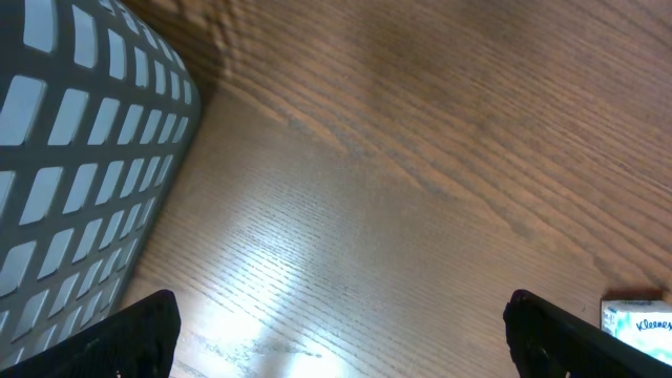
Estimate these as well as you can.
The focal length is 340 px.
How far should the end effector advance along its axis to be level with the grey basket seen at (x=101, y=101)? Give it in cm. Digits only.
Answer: 8.4
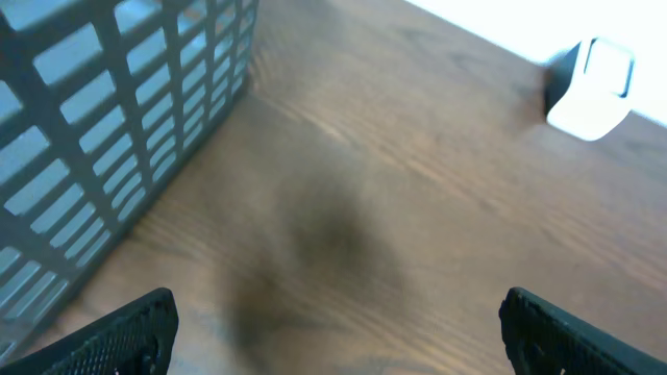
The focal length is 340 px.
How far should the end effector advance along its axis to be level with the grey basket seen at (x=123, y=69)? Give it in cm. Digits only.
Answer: 9.2
